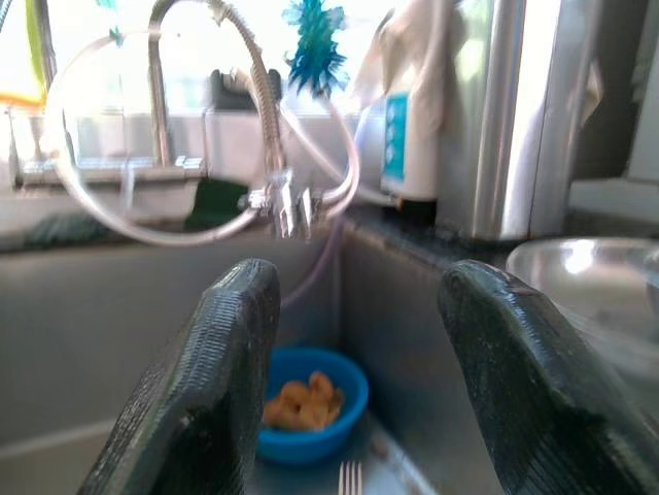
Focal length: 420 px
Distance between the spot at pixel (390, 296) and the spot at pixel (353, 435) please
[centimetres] 17.0 cm
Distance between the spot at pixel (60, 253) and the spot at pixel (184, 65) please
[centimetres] 25.7 cm
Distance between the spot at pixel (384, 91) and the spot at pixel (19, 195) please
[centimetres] 43.5 cm
